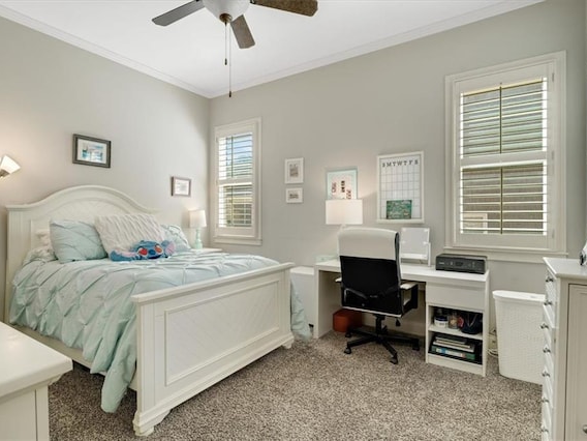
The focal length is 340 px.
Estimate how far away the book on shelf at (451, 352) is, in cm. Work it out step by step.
Endpoints: (429, 348), (479, 359)
Actual size ≈ 38.5 cm
Size in pixels = √((479 - 429)² + (359 - 348)²) = 51 px
Distance from the camera = focal length · actual size / size in pixels = 340 · 38.5 / 51 = 256.7 cm
